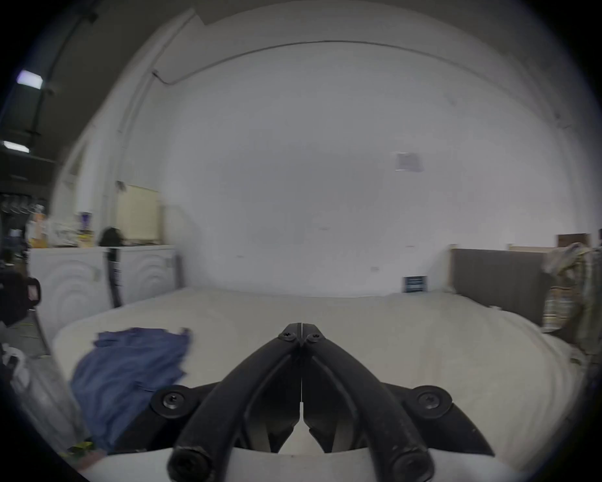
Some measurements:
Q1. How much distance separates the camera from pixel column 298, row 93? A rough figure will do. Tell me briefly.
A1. Pixel column 298, row 93 sits 1.3 metres from the camera.

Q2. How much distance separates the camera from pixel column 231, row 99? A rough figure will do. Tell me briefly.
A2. Pixel column 231, row 99 sits 1.4 metres from the camera.

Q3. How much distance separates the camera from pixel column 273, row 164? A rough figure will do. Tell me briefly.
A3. Pixel column 273, row 164 sits 1.3 metres from the camera.

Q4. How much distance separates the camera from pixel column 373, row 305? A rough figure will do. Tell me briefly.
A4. Pixel column 373, row 305 sits 0.9 metres from the camera.

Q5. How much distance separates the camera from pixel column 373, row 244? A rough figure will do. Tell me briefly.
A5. Pixel column 373, row 244 sits 1.2 metres from the camera.

